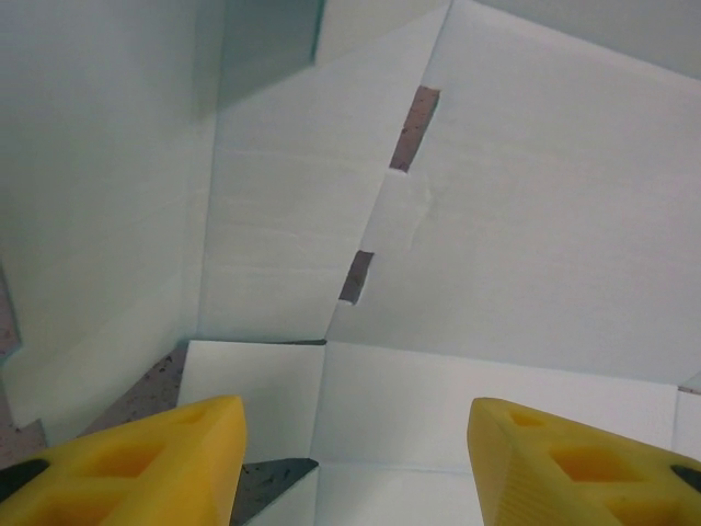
### Estimate the distance between the camera and the point at x=525, y=195. Report lengths in mm.
103 mm

### How far is the point at x=592, y=204 to the point at x=677, y=467 (mm)?
65 mm

### Give me the range from the camera to the point at x=491, y=367. Report lengths in mm.
145 mm

### Depth of the point at x=207, y=449 from the viewer (mm)?
72 mm

